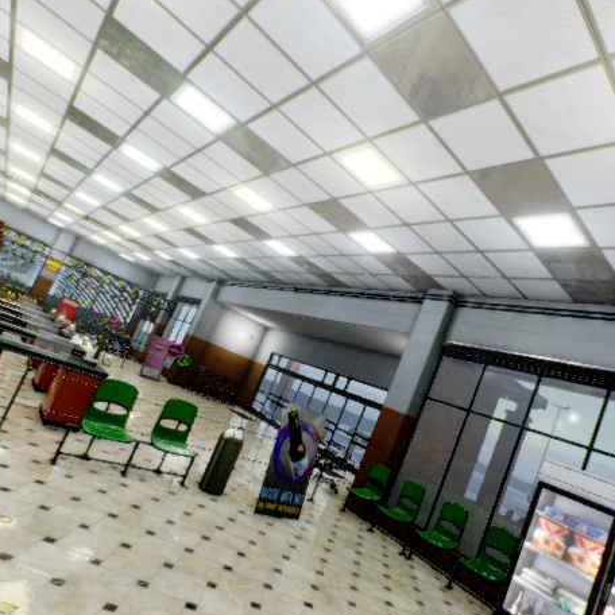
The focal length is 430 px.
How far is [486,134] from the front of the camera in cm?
439

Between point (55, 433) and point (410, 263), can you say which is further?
point (410, 263)

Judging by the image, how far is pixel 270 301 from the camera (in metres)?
15.5

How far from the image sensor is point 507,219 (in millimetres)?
5573

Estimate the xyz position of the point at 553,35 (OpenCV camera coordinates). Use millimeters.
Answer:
(1811, -1967, 3195)

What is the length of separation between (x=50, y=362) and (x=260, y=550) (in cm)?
416

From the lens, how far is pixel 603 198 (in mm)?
4417

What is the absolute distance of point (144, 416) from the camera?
1016cm

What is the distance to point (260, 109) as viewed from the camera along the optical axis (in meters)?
5.89

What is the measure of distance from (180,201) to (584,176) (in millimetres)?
9229

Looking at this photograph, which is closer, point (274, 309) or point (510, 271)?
point (510, 271)

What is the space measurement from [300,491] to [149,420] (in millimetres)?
4710

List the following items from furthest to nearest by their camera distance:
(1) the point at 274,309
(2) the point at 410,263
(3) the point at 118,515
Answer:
1. (1) the point at 274,309
2. (2) the point at 410,263
3. (3) the point at 118,515

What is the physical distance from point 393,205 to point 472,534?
555 centimetres

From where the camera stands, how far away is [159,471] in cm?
608

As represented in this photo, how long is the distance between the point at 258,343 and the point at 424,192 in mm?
16034

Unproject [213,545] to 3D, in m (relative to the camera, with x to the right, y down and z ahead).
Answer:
(-1.01, 2.62, 4.62)

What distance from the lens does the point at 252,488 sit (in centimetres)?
739

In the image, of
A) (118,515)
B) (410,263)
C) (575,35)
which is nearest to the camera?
(575,35)

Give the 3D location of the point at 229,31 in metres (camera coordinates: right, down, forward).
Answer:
(-0.74, -2.76, 4.83)

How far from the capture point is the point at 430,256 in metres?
7.78

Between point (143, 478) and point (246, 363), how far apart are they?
585 inches

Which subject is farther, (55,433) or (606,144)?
(55,433)
